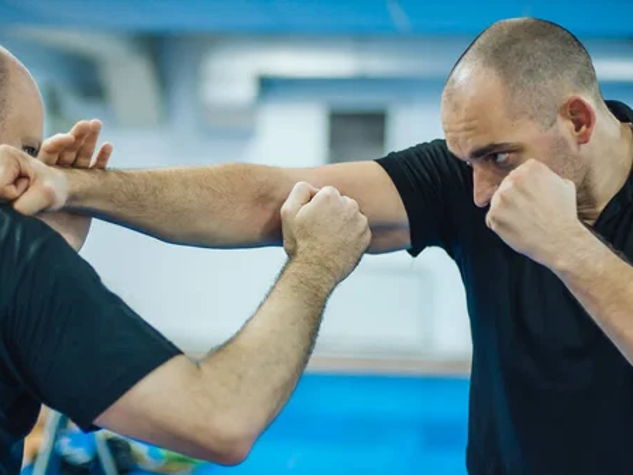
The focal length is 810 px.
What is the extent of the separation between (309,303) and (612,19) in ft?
15.3

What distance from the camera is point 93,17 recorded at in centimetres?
532

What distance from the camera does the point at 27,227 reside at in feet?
3.54

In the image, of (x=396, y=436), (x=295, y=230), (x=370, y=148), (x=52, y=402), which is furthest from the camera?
(x=370, y=148)

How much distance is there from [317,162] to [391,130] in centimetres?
66

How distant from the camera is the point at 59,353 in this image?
101 cm

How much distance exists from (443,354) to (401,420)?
4.13ft

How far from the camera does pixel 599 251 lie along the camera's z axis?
1.29 m

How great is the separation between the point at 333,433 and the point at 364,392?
1.50 feet

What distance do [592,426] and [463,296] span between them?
17.4ft

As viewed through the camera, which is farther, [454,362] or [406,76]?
[406,76]

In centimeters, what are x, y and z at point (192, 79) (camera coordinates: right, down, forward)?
(-106, -135, 693)

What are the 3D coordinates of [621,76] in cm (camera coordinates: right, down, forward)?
(223, -118, 604)

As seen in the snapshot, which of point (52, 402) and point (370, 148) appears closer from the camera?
point (52, 402)

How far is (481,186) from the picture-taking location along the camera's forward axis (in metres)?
1.49

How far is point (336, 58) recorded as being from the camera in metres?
6.20

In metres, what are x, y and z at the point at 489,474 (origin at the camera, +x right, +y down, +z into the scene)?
(0.33, 0.45, 1.55)

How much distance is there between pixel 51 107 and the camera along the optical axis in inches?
268

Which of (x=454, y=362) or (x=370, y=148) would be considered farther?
(x=370, y=148)

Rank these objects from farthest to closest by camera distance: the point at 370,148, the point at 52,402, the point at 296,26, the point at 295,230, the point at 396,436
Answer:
the point at 370,148 > the point at 296,26 > the point at 396,436 > the point at 295,230 > the point at 52,402

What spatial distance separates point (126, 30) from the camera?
575cm

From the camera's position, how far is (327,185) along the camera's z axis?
5.30ft

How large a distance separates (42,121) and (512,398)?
38.0 inches
